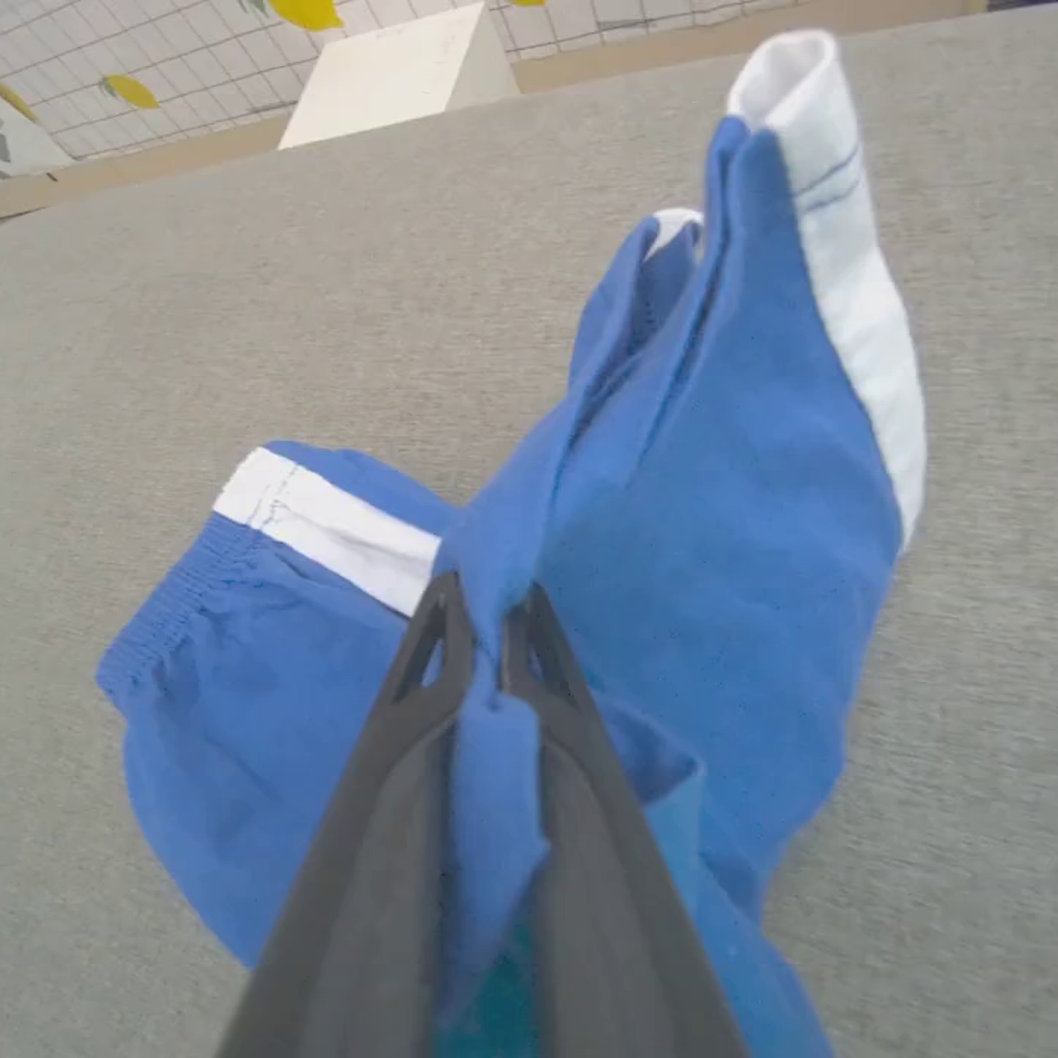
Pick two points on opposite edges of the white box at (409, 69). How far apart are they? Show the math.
Real size: about 24.0 cm
Edges: (301, 94), (501, 48)
Size in pixels = sqrt((501 - 301)^2 + (94 - 48)^2) = 205 px
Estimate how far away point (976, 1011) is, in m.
0.15
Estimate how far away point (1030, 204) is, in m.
0.21
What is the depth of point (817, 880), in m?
0.17
